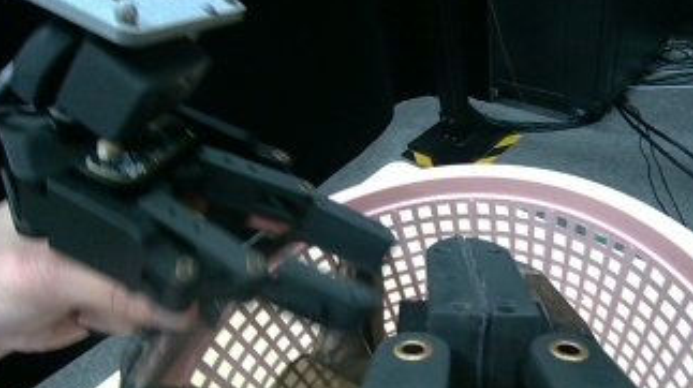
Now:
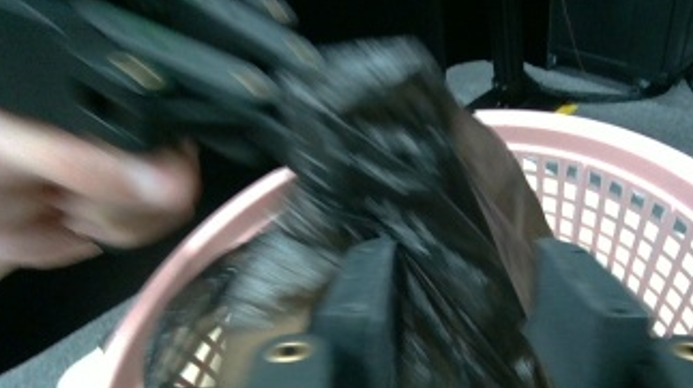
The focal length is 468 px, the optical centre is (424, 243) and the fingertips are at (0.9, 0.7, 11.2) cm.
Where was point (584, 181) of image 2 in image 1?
[552, 223]
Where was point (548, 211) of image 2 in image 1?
[520, 250]
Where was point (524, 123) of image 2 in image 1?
[496, 174]
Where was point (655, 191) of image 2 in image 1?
[616, 232]
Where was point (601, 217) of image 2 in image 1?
[569, 255]
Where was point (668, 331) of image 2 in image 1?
[635, 352]
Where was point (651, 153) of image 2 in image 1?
[609, 198]
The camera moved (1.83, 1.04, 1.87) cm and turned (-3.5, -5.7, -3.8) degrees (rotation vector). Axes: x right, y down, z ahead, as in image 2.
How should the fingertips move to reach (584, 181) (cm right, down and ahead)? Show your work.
Same point in image 1: (552, 223)
Lens distortion: small
With the camera's turn undone = (552, 223) rotated by (3.5, 5.7, 3.8) degrees = (606, 204)
Disparity in y = 204 - 181 = 23 px
Pixels from centre = 204 - 243 = -39 px
Depth = (focal length * move down - pixels from centre * move ahead) / disparity = (468 * 1.04 - (-39) * 1.87) / 23 = (486.72 - (-72.93)) / 23 = 559.65 / 23 = 24.3 cm
Right of the camera = (x - centre x) * depth / focal length = (584 - 424) * 24.3 / 468 = 8.3 cm
Down from the camera = (y - centre y) * depth / focal length = (181 - 243) * 24.3 / 468 = -3.2 cm
From the fingertips = (right, down, depth) - fingertips = (8.3, -3.2, 24.3) - (0.9, 0.7, 11.2) = (7.4, -3.9, 13.1) cm
Between the fingers? no
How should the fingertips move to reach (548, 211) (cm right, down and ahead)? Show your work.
Same point in image 1: (520, 250)
Lens distortion: small
With the camera's turn undone = (520, 250) rotated by (3.5, 5.7, 3.8) degrees = (570, 229)
Disparity in x = 570 - 548 = 22 px
Pixels from centre = 570 - 424 = 146 px
Depth = (focal length * move right - pixels from centre * move ahead) / disparity = (468 * 1.83 - 146 * 1.87) / 22 = (856.44 - 273.02) / 22 = 583.42 / 22 = 26.5 cm
Right of the camera = (x - centre x) * depth / focal length = (548 - 424) * 26.5 / 468 = 7.0 cm
Down from the camera = (y - centre y) * depth / focal length = (211 - 243) * 26.5 / 468 = -1.8 cm
From the fingertips = (right, down, depth) - fingertips = (7.0, -1.8, 26.5) - (0.9, 0.7, 11.2) = (6.1, -2.5, 15.3) cm
Between the fingers? no
